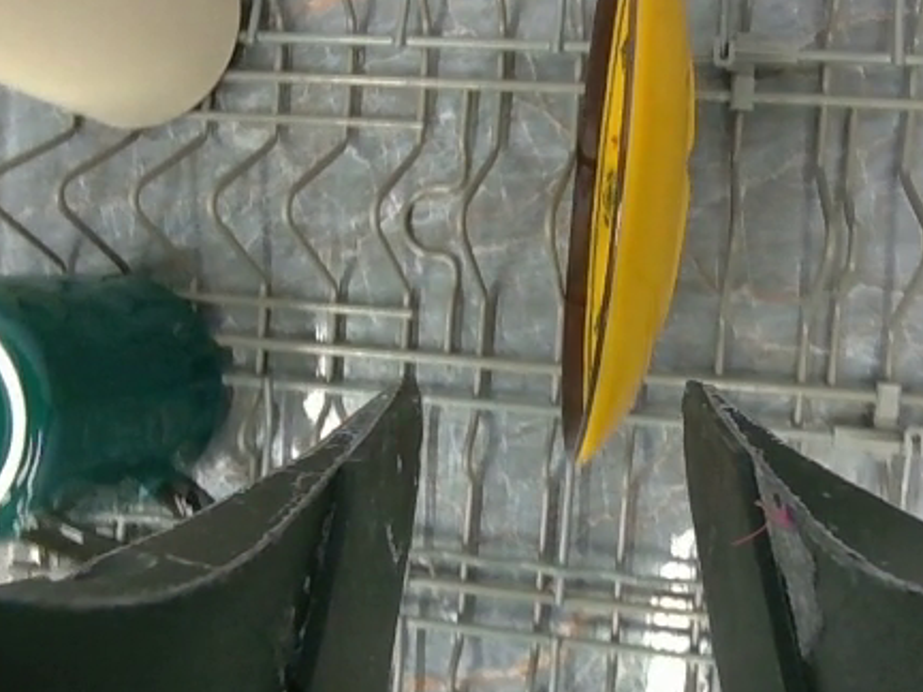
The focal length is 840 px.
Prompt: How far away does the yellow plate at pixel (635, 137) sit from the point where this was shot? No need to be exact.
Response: About 164 mm.

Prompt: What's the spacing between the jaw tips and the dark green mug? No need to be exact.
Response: About 172 mm.

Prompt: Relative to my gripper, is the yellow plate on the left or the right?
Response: Right.

